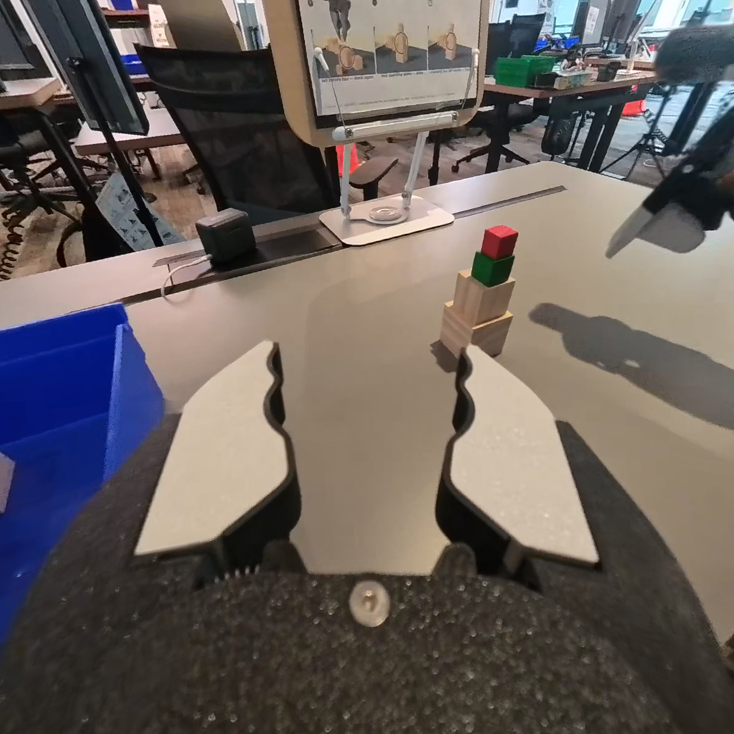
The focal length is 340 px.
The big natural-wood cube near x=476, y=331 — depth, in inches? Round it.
13 inches
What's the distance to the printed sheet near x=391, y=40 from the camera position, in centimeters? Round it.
46 centimeters
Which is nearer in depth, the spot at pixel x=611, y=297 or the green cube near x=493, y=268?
the green cube near x=493, y=268
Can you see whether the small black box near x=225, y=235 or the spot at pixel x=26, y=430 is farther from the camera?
the small black box near x=225, y=235
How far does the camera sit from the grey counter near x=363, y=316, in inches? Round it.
17 inches
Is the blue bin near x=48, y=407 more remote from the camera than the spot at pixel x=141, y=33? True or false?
false
